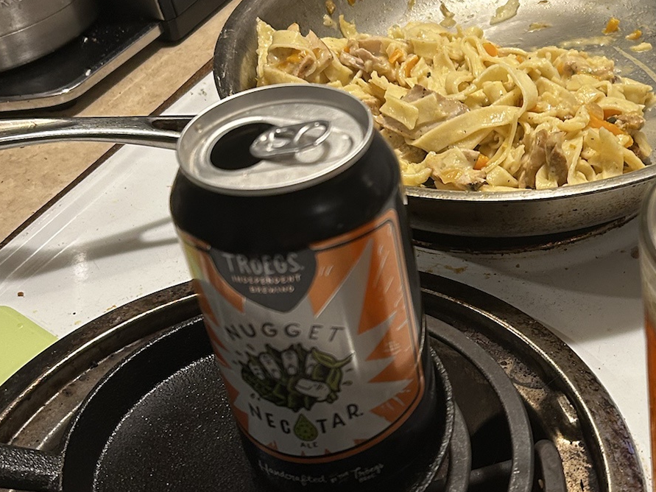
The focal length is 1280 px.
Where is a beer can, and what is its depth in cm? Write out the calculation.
Pixel: (308, 286)
Edge pixels: (261, 90), (357, 491)
Apparent size = √((357 - 261)² + (491 - 90)²) = 412 px
True size ≈ 11.4 cm
Depth = focal length · true size / apparent size = 1280 · 11.4 / 412 = 35.4 cm
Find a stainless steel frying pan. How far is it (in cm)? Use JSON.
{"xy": [553, 9], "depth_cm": 65.4}
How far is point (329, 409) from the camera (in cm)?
36.8
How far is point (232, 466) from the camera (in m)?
0.41
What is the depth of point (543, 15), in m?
0.65
